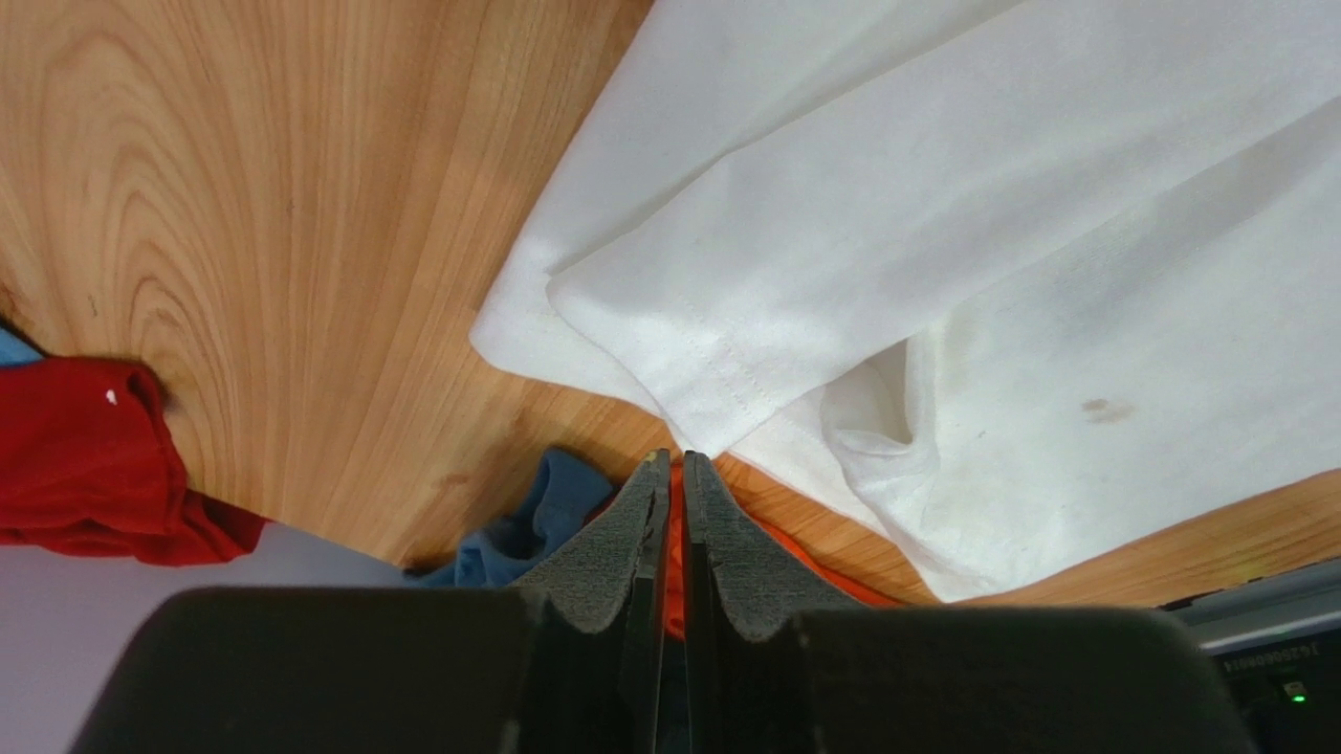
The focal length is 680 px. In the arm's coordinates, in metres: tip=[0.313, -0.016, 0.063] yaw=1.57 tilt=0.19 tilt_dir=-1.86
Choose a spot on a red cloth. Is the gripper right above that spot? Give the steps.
Red cloth: at (95, 495)
Spot straight below the gripper: (702, 361)
Error right in the image ≈ -0.270 m
Error up in the image ≈ -0.131 m
Image right, in the arm's axes = (cos(yaw), sin(yaw)) = (cos(1.57), sin(1.57)) = (0.001, 1.000)
Image up, in the arm's axes = (-sin(yaw), cos(yaw)) = (-1.000, 0.001)
Move = error right × image right + error up × image up = -0.270 × (0.001, 1.000) + (-0.131) × (-1.000, 0.001) = (0.131, -0.270) m
Goal = tip + move = (0.313, -0.016) + (0.131, -0.270) = (0.444, -0.286) m
Distance to move = √(0.131² + (-0.270)²) = 0.300 m
Lined up (within 0.02 m)? 0.300 ≥ 0.02, so no
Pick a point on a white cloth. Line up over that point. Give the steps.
White cloth: at (928, 244)
Spot straight below the gripper: (702, 361)
Error right in the image ≈ 0.048 m
Error up in the image ≈ 0.031 m
Image right, in the arm's axes = (cos(yaw), sin(yaw)) = (cos(1.57), sin(1.57)) = (0.001, 1.000)
Image up, in the arm's axes = (-sin(yaw), cos(yaw)) = (-1.000, 0.001)
Move = error right × image right + error up × image up = 0.048 × (0.001, 1.000) + 0.031 × (-1.000, 0.001) = (-0.031, 0.048) m
Goal = tip + move = (0.313, -0.016) + (-0.031, 0.048) = (0.282, 0.032) m
Distance to move = √((-0.031)² + 0.048²) = 0.057 m
Lined up before the move (within 0.02 m)? 0.057 ≥ 0.02, so no
